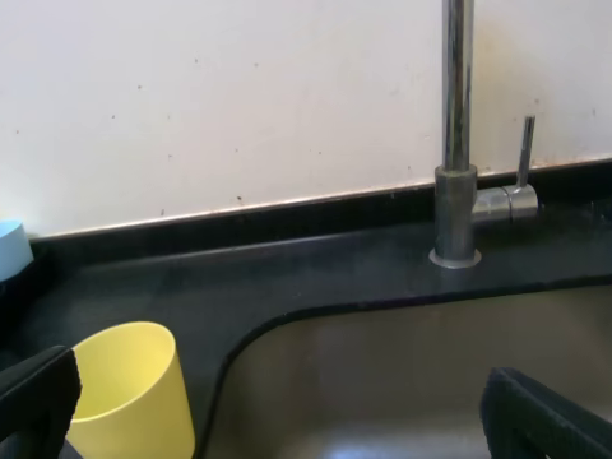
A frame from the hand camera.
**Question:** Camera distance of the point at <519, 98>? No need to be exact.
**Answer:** In this image, the depth of the point at <519, 98> is roughly 0.45 m.

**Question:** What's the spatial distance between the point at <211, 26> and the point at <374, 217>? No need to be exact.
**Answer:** distance from the point at <211, 26> to the point at <374, 217> is roughly 0.27 m

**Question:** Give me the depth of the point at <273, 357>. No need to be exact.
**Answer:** The camera sees the point at <273, 357> at a depth of 0.36 m.

